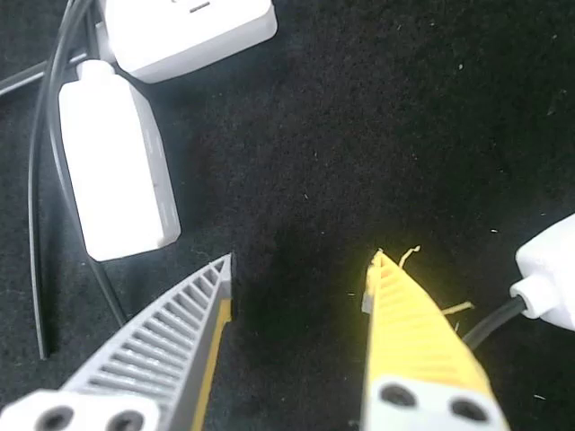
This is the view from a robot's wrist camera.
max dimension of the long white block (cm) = 5.8
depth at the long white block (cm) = 11.1
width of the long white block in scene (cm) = 2.9
